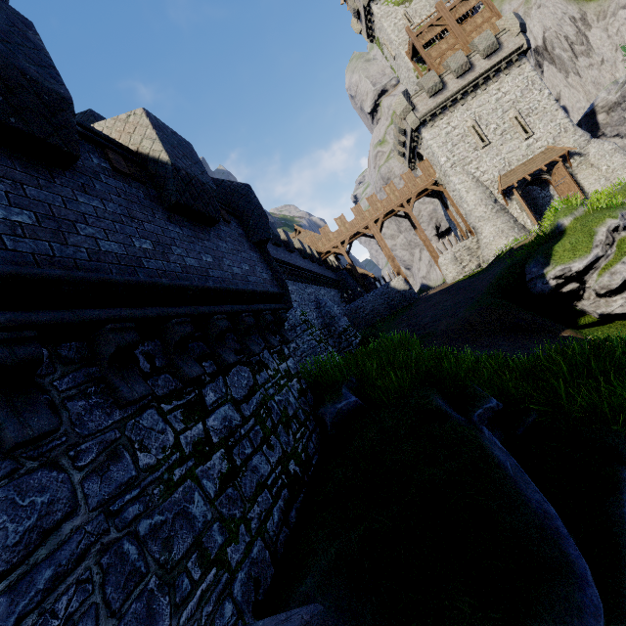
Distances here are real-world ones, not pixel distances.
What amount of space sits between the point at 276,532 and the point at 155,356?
2.96 metres

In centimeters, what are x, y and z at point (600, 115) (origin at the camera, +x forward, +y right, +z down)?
(3141, 2881, -1978)

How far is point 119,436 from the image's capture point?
315cm

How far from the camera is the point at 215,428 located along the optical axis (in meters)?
4.38

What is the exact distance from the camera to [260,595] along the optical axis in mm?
3635

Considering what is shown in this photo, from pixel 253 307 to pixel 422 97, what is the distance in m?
31.5

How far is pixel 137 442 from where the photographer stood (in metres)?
3.28

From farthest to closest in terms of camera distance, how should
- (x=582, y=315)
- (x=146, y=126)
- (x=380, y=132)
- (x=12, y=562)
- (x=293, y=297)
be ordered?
(x=380, y=132), (x=293, y=297), (x=582, y=315), (x=146, y=126), (x=12, y=562)

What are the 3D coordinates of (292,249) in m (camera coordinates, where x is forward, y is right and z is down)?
(25.20, -1.61, -5.08)

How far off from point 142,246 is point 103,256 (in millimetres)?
757

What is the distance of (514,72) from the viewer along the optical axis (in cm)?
2709

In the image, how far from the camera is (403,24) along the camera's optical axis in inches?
1265

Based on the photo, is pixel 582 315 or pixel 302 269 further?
pixel 302 269

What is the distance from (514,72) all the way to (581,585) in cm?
3670

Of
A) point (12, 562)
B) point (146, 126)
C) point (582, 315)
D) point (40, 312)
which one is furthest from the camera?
point (582, 315)

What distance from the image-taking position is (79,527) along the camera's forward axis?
8.19 feet

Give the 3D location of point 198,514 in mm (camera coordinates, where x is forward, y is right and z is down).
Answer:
(3463, -1272, 2235)

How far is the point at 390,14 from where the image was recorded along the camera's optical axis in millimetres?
32406

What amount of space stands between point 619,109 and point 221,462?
45019 mm

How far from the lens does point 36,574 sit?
7.08 ft

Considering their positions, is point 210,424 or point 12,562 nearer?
point 12,562

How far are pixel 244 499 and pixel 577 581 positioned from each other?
145 inches

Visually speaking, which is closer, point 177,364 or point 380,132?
point 177,364
